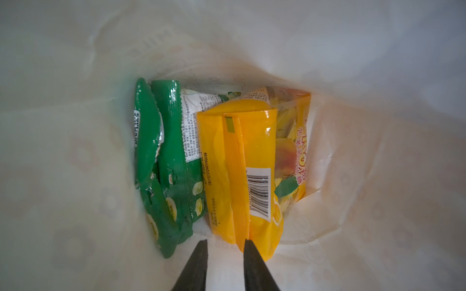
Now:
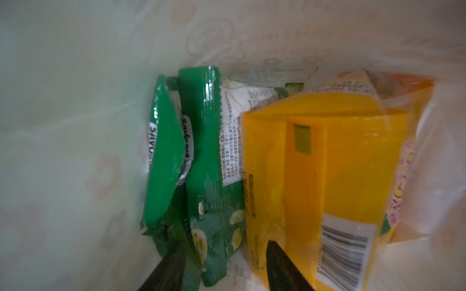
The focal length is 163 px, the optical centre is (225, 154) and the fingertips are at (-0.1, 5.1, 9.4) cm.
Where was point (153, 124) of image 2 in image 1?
[137, 111]
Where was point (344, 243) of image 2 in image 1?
[258, 182]
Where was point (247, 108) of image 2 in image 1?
[199, 108]
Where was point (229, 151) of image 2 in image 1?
[188, 137]
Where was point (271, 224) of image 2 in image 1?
[221, 185]
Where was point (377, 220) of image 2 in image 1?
[271, 165]
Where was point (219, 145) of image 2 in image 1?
[181, 131]
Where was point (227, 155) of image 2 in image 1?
[187, 139]
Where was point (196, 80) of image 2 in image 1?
[164, 88]
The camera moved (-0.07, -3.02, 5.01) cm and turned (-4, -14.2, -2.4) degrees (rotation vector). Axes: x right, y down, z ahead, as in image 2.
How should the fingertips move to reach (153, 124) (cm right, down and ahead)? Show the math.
Match in image 1: (137, 111)
Lens distortion: small, but non-square pixels can throw off triangulation
Depth ≈ 7.5 cm
Right of the camera = (x − centre x) × depth / focal length = (153 − 225) × 7.5 / 163 = -3.3 cm
Down from the camera = (y − centre y) × depth / focal length = (124 − 154) × 7.5 / 163 = -1.4 cm
From the fingertips = (right, down, depth) − fingertips = (-3.3, -1.4, 7.5) − (-0.1, 5.1, 9.4) = (-3.2, -6.5, -1.9) cm
Between the fingers? no
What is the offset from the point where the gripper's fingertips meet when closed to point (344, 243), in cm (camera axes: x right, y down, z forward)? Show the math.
Match in image 1: (258, 182)
Lens distortion: small
Corrected for the turn = (258, 182) rotated by (4, 14.2, 2.4) degrees = (302, 175)
Disparity in y = 175 − 243 = -68 px
Pixels from centre = 175 − 154 = 21 px
Depth = (focal length × move down − pixels from centre × move ahead) / disparity = (163 × (-3.02) − 21 × 5.01) / (-68) = (-492.26 − 105.21) / (-68) = -597.47 / (-68) = 8.8 cm
Right of the camera ≈ 6.5 cm
Down from the camera ≈ 4.5 cm
From the fingertips = (right, down, depth) − fingertips = (6.5, 4.5, 8.8) − (-0.1, 5.1, 9.4) = (6.6, -0.6, -0.6) cm
Between the fingers? no
